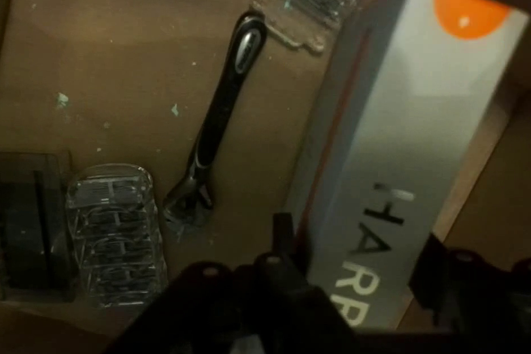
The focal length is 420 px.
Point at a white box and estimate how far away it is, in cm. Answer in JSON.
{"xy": [416, 122], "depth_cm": 12.4}
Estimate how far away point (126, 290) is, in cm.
25.5
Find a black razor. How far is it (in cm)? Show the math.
Location: (218, 110)
Opposite edges: (177, 232), (264, 17)
Size in the image = √((264 - 177)² + (232 - 17)²) = 232 px
Real size ≈ 12.6 cm
Depth = focal length · real size / size in the image = 420 · 12.6 / 232 = 22.8 cm
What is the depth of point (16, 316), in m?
0.265
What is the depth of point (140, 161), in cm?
24.2
